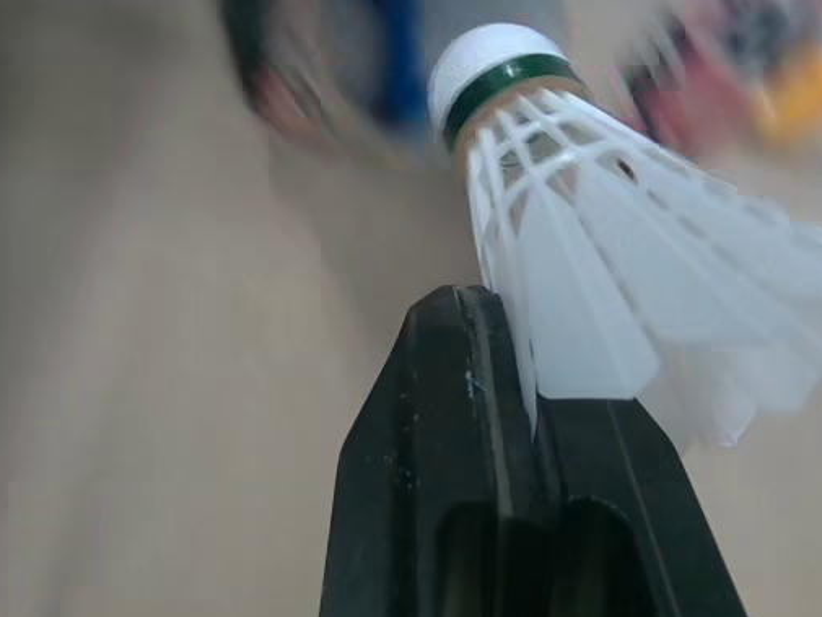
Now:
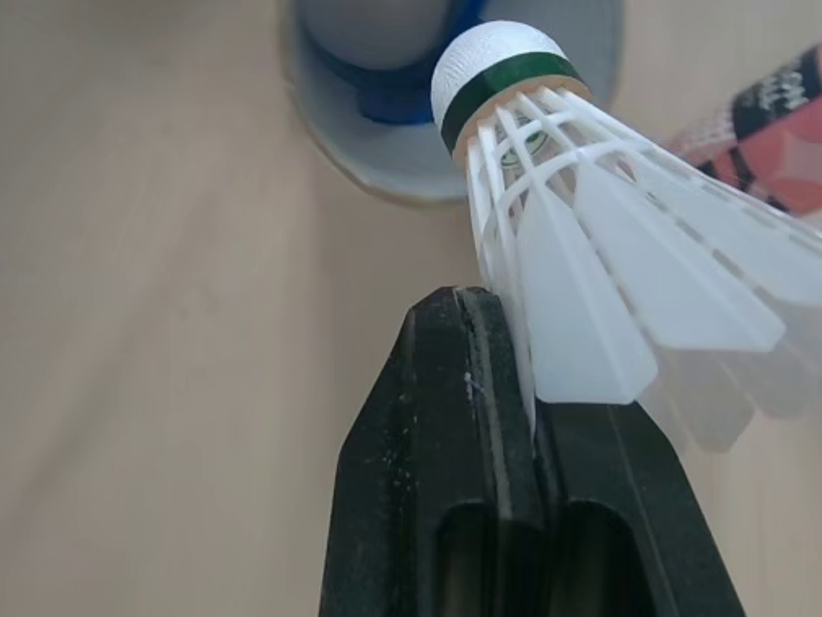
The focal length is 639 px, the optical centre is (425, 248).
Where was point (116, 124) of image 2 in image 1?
[137, 246]
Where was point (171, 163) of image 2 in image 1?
[194, 267]
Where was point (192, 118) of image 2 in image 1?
[198, 223]
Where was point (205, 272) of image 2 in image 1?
[255, 351]
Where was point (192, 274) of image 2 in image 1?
[245, 356]
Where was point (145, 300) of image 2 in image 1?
[214, 389]
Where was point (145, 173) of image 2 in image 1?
[176, 281]
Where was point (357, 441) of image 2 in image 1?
on the gripper
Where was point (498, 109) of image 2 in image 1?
moved
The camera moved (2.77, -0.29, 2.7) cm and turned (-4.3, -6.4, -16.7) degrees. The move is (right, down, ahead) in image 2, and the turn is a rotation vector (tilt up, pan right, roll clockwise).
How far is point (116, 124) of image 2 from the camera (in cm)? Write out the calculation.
In image 1: (137, 246)
Lens distortion: small
Without the rotation = (137, 246) rotated by (4.3, 6.4, 16.7) degrees = (235, 130)
Shift in x = 235 - 116 = 119 px
Pixels from centre = 235 - 425 = -190 px
Depth = (focal length × move right - pixels from centre × move ahead) / shift = (639 × 2.77 - (-190) × 2.7) / 119 = (1770.03 - (-513)) / 119 = 2283.03 / 119 = 19.2 cm
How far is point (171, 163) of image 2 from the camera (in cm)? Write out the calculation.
In image 1: (194, 267)
Lens distortion: small
Without the rotation = (194, 267) rotated by (4.3, 6.4, 16.7) degrees = (281, 165)
Shift in x = 281 - 171 = 110 px
Pixels from centre = 281 - 425 = -144 px
Depth = (focal length × move right - pixels from centre × move ahead) / shift = (639 × 2.77 - (-144) × 2.7) / 110 = (1770.03 - (-388.8)) / 110 = 2158.83 / 110 = 19.6 cm
